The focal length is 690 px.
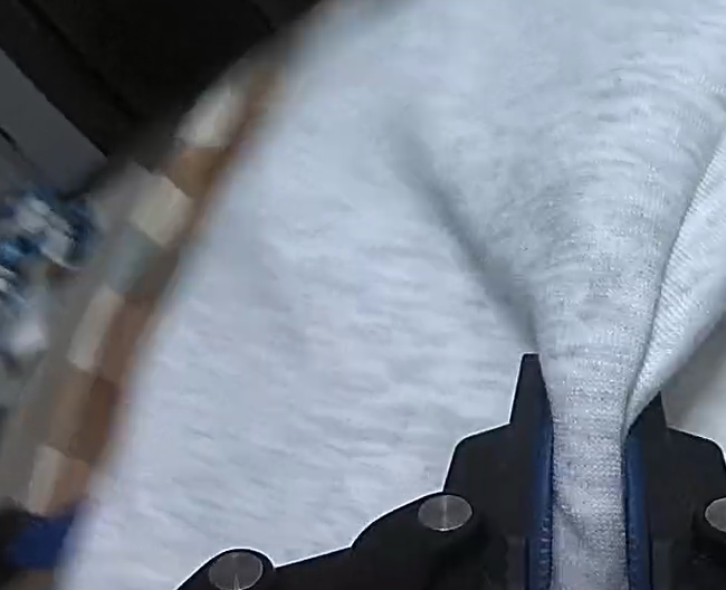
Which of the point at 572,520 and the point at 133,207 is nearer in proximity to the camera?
the point at 572,520

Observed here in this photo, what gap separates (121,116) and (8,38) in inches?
24.69

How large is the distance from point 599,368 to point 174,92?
2.589 metres

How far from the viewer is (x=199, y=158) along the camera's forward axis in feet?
1.963

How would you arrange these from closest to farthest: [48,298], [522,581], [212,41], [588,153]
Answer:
[522,581]
[588,153]
[48,298]
[212,41]

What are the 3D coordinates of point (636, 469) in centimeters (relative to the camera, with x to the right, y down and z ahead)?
(3.5, 2.5, 8.6)

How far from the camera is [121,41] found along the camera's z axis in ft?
7.610

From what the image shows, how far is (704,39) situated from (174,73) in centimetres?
247.5

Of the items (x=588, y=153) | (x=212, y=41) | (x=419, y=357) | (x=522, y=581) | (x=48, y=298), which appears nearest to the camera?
(x=522, y=581)

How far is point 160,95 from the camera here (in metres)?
2.498

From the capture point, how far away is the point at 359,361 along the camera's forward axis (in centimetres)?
17.5

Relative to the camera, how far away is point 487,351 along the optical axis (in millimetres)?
152

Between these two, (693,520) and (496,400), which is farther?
(496,400)

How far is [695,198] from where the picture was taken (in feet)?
0.385

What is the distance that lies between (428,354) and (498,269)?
0.092 ft

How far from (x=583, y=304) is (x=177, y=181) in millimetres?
520

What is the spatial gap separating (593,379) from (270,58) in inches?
24.09

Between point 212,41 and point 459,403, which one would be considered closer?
point 459,403

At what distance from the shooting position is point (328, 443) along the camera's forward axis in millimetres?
172

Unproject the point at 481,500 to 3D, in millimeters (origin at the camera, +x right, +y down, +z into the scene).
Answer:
(14, 27, 86)

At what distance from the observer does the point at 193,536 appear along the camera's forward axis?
187mm

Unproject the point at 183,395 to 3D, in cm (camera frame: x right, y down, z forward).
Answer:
(-5.9, 3.2, 21.5)

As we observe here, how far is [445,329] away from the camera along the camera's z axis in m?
0.162
